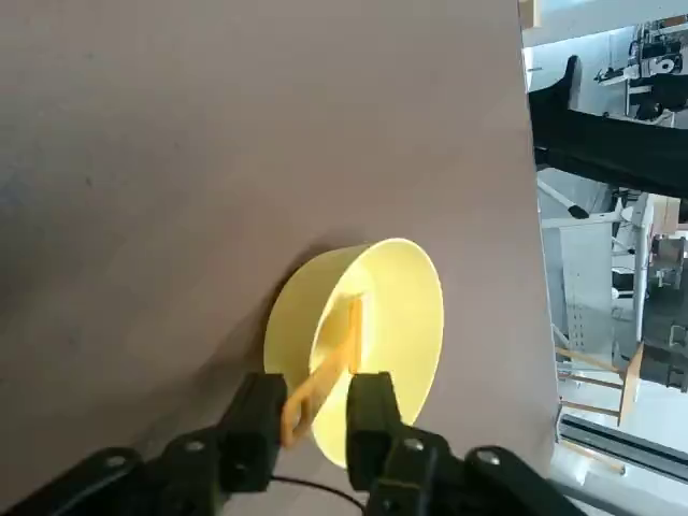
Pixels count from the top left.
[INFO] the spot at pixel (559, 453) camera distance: 3.035 m
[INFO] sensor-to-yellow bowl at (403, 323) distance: 0.264 m
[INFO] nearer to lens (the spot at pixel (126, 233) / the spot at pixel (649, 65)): the spot at pixel (126, 233)
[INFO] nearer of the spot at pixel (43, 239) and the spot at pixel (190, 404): the spot at pixel (43, 239)
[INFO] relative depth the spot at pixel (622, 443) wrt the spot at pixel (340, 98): 0.622 m
